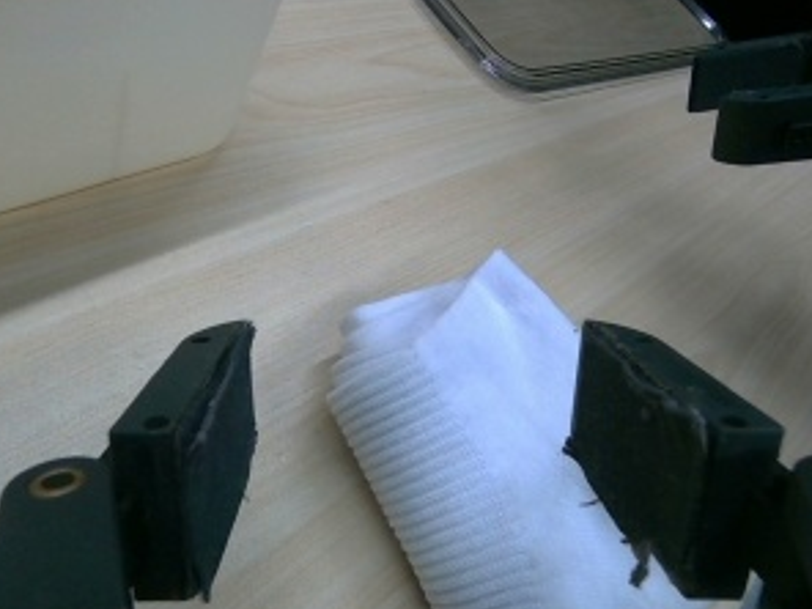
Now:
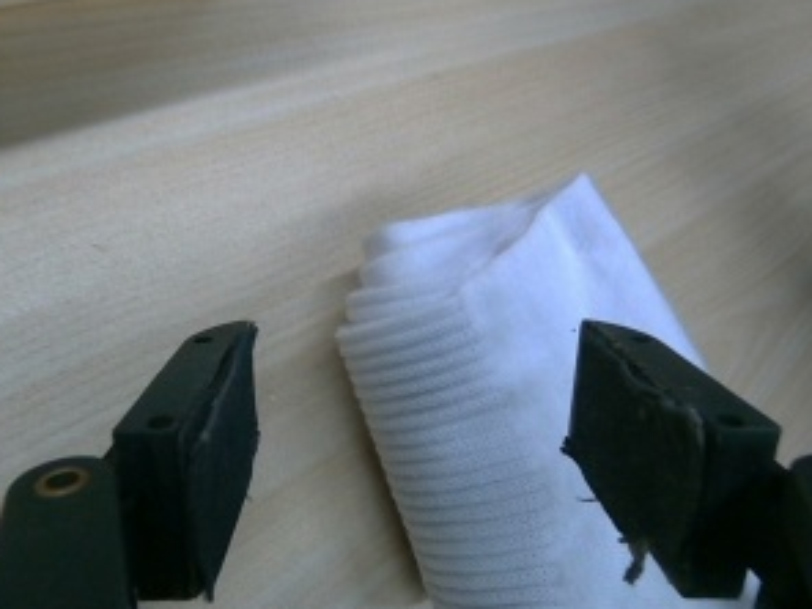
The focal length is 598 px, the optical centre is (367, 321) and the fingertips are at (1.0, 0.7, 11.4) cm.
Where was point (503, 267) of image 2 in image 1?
[444, 322]
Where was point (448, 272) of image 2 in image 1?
[406, 335]
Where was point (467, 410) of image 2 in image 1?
[434, 434]
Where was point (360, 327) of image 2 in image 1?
[343, 386]
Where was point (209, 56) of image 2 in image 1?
[210, 208]
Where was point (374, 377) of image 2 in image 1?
[358, 422]
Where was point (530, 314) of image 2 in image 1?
[473, 356]
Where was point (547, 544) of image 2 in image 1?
[521, 536]
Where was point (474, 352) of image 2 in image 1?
[432, 389]
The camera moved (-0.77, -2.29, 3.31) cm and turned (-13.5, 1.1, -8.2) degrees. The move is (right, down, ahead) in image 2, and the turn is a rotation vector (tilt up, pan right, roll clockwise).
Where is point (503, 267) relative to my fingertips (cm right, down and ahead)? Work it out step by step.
In image 1: (444, 322)
Lens distortion: small
Without the rotation = (444, 322) rotated by (13.5, -1.1, 8.2) degrees = (443, 190)
Parallax in y = 190 - 267 = -77 px
Pixels from centre = 190 - 321 = -131 px
Depth = (focal length * move down - pixels from centre * move ahead) / parallax = (598 * (-2.29) - (-131) * 3.31) / (-77) = (-1369.42 - (-433.61)) / (-77) = -935.81 / (-77) = 12.2 cm
Right of the camera = (x - centre x) * depth / focal length = (503 - 367) * 12.2 / 598 = 2.8 cm
Down from the camera = (y - centre y) * depth / focal length = (267 - 321) * 12.2 / 598 = -1.1 cm
From the fingertips = (right, down, depth) - fingertips = (2.8, -1.1, 12.2) - (1.0, 0.7, 11.4) = (1.8, -1.8, 0.8) cm
Between the fingers? maybe
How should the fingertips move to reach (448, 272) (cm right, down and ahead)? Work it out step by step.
In image 1: (406, 335)
Lens distortion: small
Without the rotation = (406, 335) rotated by (13.5, -1.1, 8.2) degrees = (403, 197)
Parallax in y = 197 - 272 = -75 px
Pixels from centre = 197 - 321 = -124 px
Depth = (focal length * move down - pixels from centre * move ahead) / parallax = (598 * (-2.29) - (-124) * 3.31) / (-75) = (-1369.42 - (-410.44)) / (-75) = -958.98 / (-75) = 12.8 cm
Right of the camera = (x - centre x) * depth / focal length = (448 - 367) * 12.8 / 598 = 1.7 cm
Down from the camera = (y - centre y) * depth / focal length = (272 - 321) * 12.8 / 598 = -1.0 cm
From the fingertips = (right, down, depth) - fingertips = (1.7, -1.0, 12.8) - (1.0, 0.7, 11.4) = (0.7, -1.7, 1.4) cm
Between the fingers? no
